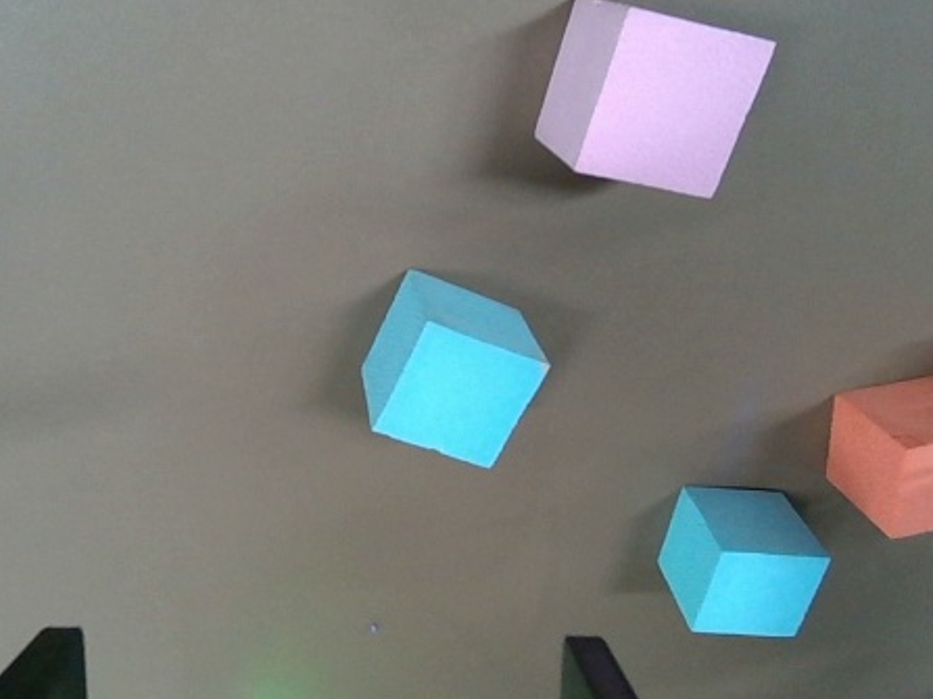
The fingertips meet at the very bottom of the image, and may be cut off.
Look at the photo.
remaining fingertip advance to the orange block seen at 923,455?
239 mm
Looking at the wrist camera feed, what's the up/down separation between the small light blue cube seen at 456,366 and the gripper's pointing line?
47 mm up
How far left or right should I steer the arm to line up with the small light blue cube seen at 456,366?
45 mm right
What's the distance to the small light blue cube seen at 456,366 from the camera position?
350 mm
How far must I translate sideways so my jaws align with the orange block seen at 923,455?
285 mm right
